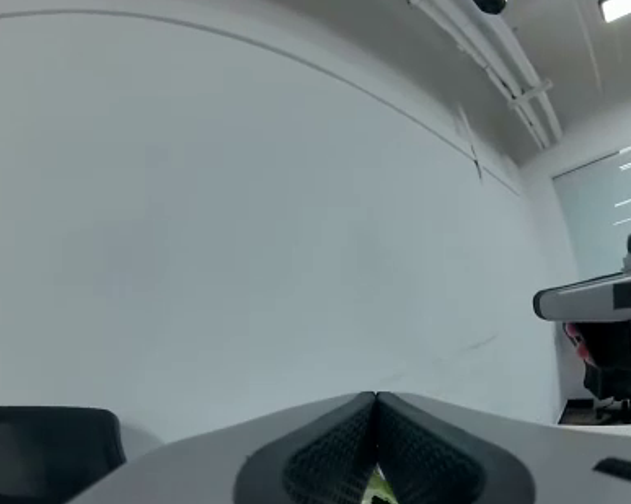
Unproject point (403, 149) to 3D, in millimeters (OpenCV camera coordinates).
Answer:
(348, -436, 942)

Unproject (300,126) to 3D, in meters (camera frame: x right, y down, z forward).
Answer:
(-0.055, -0.373, 0.713)

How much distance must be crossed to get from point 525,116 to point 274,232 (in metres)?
2.36

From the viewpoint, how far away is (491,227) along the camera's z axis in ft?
3.84

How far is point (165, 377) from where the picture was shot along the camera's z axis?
399 millimetres

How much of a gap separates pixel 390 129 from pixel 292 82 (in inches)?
17.02

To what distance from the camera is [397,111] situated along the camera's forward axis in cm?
101.6

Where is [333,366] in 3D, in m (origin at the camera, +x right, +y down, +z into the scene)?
(0.034, 0.266, 0.542)

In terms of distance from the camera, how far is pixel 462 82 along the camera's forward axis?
170.9 centimetres

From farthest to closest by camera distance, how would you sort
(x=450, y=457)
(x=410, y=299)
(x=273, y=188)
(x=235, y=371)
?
1. (x=410, y=299)
2. (x=273, y=188)
3. (x=235, y=371)
4. (x=450, y=457)

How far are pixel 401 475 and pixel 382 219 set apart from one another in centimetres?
73.6

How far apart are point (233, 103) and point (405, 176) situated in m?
0.63

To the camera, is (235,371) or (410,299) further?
(410,299)

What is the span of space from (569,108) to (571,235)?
4.787 feet

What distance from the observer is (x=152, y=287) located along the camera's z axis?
1.436 feet

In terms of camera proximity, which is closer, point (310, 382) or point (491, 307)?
point (310, 382)

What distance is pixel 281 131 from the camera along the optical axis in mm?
673

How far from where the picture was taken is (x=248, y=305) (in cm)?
50.8

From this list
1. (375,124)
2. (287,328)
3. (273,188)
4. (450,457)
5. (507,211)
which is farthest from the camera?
(507,211)

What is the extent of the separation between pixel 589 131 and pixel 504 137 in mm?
929

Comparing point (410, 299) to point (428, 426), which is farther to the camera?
point (410, 299)

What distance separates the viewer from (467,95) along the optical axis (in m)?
1.78

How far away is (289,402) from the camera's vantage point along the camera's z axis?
1.551ft
